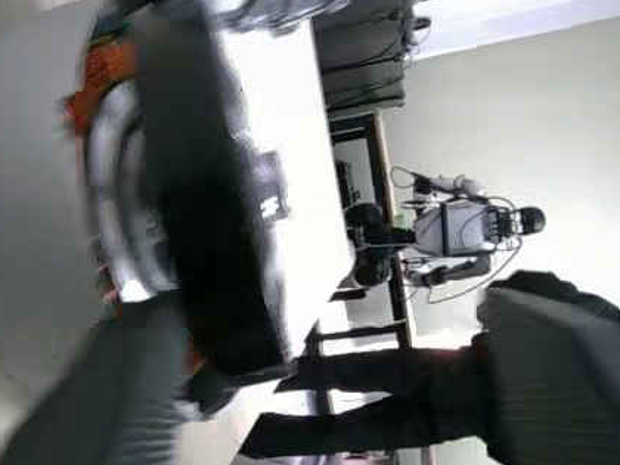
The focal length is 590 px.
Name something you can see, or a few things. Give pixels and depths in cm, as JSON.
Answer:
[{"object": "housing", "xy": [39, 198], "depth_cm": 9.6}]

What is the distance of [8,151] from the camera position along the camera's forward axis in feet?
0.322

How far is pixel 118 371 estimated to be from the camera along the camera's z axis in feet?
0.256

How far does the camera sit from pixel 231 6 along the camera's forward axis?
0.153 metres

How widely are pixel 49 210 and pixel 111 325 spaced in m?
0.022

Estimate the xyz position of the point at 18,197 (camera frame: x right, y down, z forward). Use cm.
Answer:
(-5.0, -0.6, 9.7)

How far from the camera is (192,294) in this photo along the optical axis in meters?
0.104

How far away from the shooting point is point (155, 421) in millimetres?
76

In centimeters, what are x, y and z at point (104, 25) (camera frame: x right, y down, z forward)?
(-3.9, -3.9, 11.0)

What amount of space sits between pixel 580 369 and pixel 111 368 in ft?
0.205

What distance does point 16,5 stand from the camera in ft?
0.434

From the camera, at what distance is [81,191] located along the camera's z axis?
9.4 cm

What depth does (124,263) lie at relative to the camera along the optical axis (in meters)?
0.103
